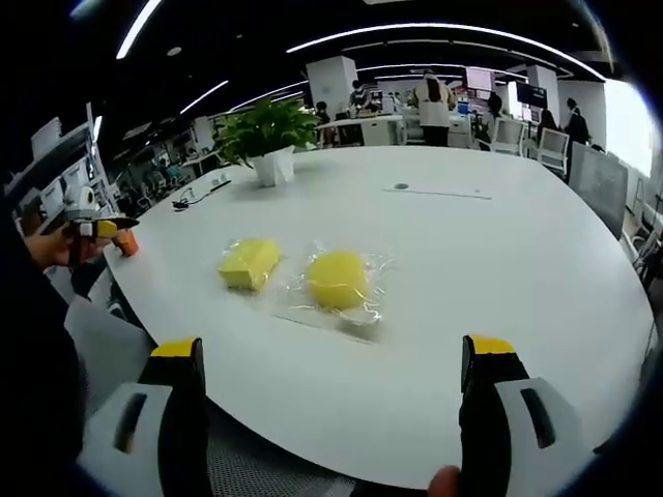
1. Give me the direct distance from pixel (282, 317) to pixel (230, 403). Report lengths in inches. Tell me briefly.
Pixel (282, 317) and pixel (230, 403) are 5.5 inches apart.
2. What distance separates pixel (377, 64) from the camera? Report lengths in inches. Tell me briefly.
From the lens, pixel (377, 64) is about 179.4 inches away.
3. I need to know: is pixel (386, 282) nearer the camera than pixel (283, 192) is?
yes
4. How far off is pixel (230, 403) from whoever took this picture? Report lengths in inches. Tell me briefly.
Measured from the camera, pixel (230, 403) is 7.0 inches away.
